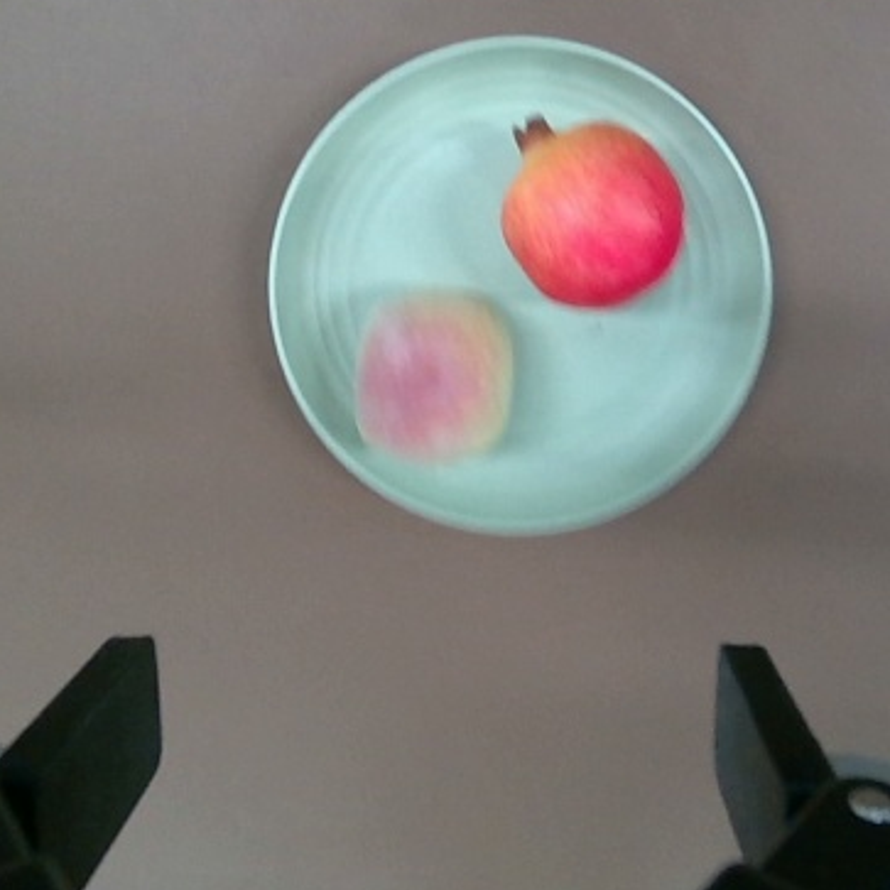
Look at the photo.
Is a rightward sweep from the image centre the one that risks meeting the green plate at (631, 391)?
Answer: yes
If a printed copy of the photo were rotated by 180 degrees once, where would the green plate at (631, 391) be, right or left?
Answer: left
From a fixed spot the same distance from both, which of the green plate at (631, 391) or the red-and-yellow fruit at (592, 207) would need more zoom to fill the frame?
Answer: the red-and-yellow fruit
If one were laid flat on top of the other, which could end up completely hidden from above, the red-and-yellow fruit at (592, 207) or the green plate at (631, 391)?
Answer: the red-and-yellow fruit
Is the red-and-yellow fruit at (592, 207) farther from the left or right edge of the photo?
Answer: left
